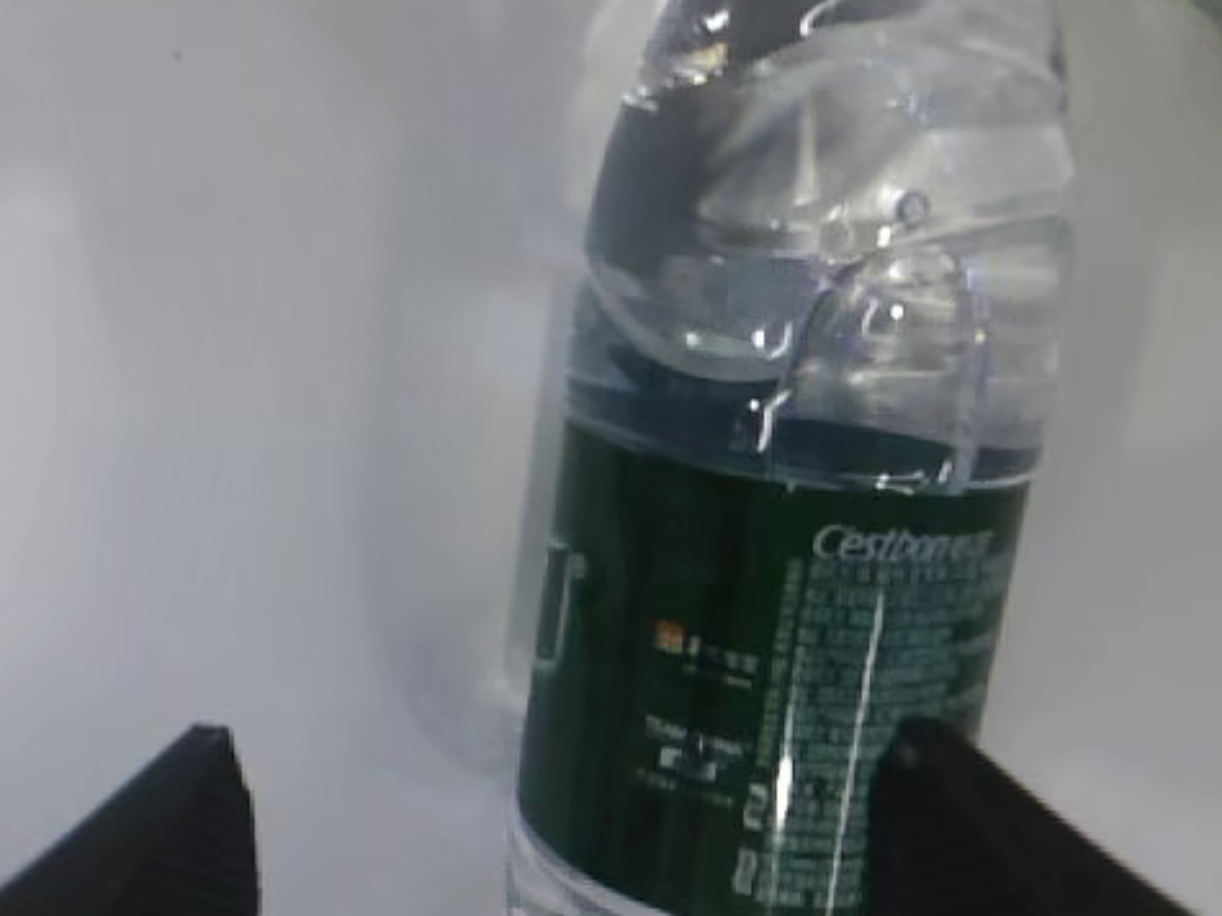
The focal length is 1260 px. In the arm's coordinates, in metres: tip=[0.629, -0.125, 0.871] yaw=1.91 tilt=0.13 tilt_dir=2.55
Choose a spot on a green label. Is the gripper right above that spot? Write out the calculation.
Green label: pixel (744, 631)
Spot straight below the gripper: (519, 594)
Gap right in the picture ≈ 0.023 m
Gap up in the picture ≈ 0.005 m, ignoring height (the point only appears below the landing spot because of the viewpoint)
Picture right, in the arm's axes = (cos(yaw), sin(yaw)) = (cos(1.91), sin(1.91)) = (-0.333, 0.943)
Picture up, in the arm's axes = (-sin(yaw), cos(yaw)) = (-0.943, -0.333)
Move = gap right × picture right + gap up × picture up = 0.023 × (-0.333, 0.943) + 0.005 × (-0.943, -0.333) = (-0.012, 0.020) m
Target = tip + move = (0.629, -0.125) + (-0.012, 0.020) = (0.617, -0.105) m
Length of the move = √((-0.012)² + 0.020²) = 0.023 m
Lined up (within 0.02 m)? 0.023 ≥ 0.02, so no
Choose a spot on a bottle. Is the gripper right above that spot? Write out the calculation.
Bottle: pixel (811, 297)
Spot straight below the gripper: (519, 594)
Gap right in the picture ≈ 0.031 m
Gap up in the picture ≈ 0.039 m
Picture right, in the arm's axes = (cos(yaw), sin(yaw)) = (cos(1.91), sin(1.91)) = (-0.333, 0.943)
Picture up, in the arm's axes = (-sin(yaw), cos(yaw)) = (-0.943, -0.333)
Move = gap right × picture right + gap up × picture up = 0.031 × (-0.333, 0.943) + 0.039 × (-0.943, -0.333) = (-0.047, 0.016) m
Target = tip + move = (0.629, -0.125) + (-0.047, 0.016) = (0.582, -0.109) m
Length of the move = √((-0.047)² + 0.016²) = 0.050 m
Lined up (within 0.02 m)? 0.050 ≥ 0.02, so no
